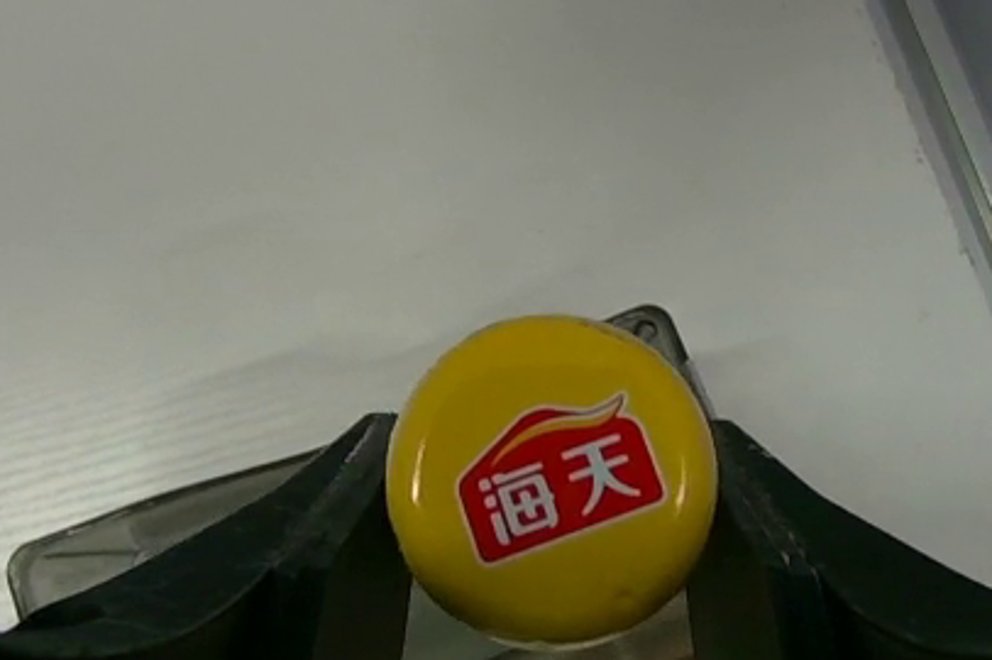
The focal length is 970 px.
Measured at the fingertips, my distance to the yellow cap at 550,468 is 2.1 in.
